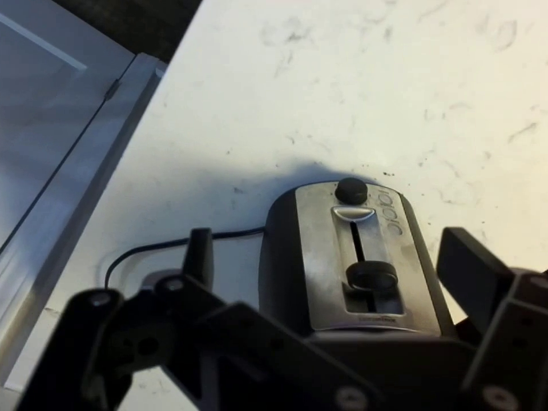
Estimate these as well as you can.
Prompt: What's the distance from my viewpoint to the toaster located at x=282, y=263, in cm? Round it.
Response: 36

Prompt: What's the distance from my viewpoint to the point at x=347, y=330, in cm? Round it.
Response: 29

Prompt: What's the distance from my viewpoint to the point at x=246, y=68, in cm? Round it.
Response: 36

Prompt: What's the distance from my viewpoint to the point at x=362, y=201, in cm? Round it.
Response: 38

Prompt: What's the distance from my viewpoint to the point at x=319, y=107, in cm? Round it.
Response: 38

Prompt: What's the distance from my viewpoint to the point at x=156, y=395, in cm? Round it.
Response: 58

